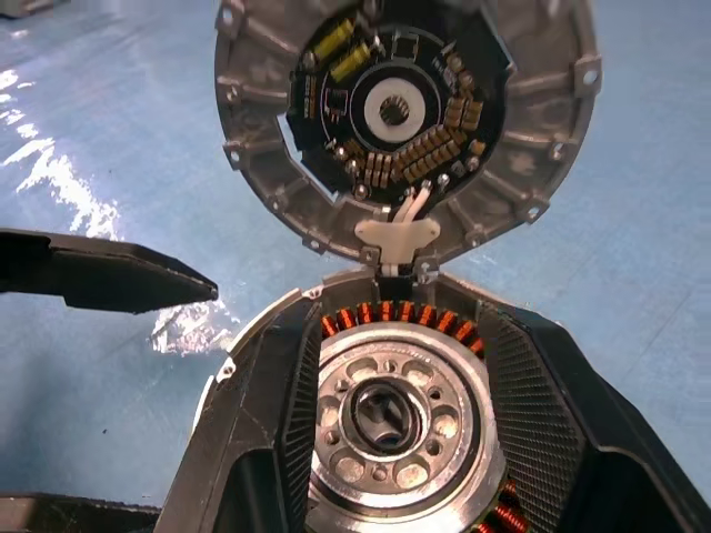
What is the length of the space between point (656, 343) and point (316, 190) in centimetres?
12.6

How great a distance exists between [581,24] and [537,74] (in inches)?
0.49

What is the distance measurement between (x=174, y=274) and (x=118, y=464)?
0.217ft

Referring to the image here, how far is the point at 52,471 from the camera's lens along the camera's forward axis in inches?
5.79

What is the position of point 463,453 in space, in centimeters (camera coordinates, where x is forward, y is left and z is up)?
(10.4, -2.7, -4.5)

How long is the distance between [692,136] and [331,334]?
21.5 centimetres

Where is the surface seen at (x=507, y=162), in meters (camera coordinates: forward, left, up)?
(0.115, -0.041, 0.027)

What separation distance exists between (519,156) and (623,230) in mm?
102

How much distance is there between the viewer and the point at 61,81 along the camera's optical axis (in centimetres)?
37.8

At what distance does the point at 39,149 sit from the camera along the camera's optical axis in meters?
0.30

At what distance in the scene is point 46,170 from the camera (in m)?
0.28

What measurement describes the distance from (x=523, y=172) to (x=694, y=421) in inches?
3.66

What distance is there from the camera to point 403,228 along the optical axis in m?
0.13

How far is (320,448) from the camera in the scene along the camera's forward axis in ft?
0.37

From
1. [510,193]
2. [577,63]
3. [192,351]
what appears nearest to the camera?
[577,63]

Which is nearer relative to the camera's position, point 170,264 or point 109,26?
point 170,264

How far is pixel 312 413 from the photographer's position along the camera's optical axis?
97 millimetres

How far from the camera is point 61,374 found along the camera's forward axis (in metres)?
0.17

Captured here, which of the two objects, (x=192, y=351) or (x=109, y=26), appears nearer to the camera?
(x=192, y=351)

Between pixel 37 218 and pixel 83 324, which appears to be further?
pixel 37 218

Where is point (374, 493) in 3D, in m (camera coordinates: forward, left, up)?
(0.103, -0.006, -0.053)

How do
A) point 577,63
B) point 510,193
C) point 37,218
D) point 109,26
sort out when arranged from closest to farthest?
point 577,63
point 510,193
point 37,218
point 109,26

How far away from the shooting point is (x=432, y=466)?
0.10m
